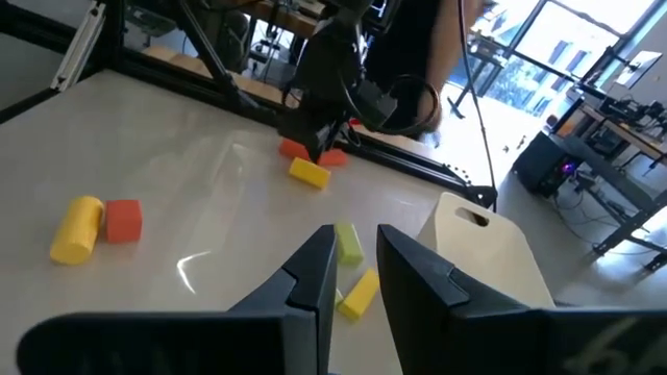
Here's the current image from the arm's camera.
### Estimate the actual length of the yellow block at pixel (73,245). In centimeters, please. Answer in JSON.
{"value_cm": 6.5}

### Which is the more faraway one, the green block at pixel (350,253) or the orange-red block at pixel (329,159)? Answer in JSON.
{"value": "orange-red block"}

### Give me the depth of the yellow block at pixel (73,245). In centimeters, please. Answer in JSON.
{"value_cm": 28.9}

### How much is the distance from the orange-red block at pixel (329,159) to the green block at pixel (350,253)? In centimeters, please. Answer in JSON.
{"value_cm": 21.7}

